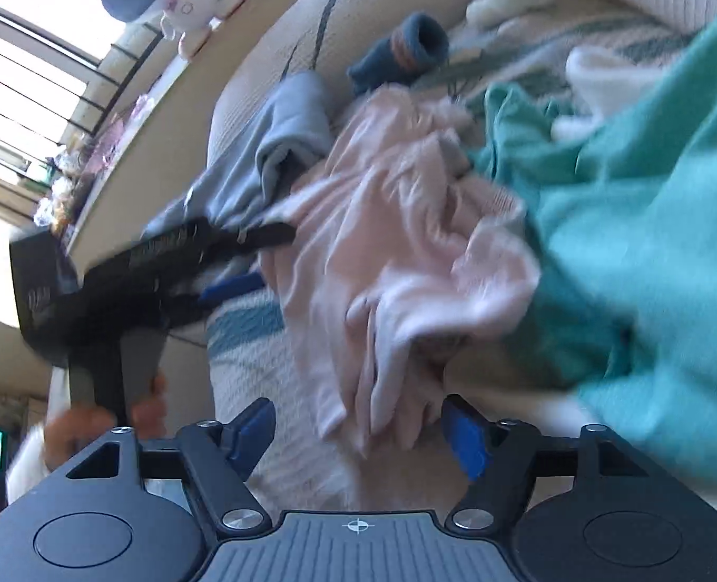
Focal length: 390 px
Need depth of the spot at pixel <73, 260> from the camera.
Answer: 990 mm or so.
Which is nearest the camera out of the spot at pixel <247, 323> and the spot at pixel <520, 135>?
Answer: the spot at pixel <520, 135>
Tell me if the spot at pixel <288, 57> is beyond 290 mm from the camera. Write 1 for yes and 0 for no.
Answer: 1
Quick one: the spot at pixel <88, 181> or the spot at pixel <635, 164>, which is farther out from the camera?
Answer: The spot at pixel <88, 181> is more distant.
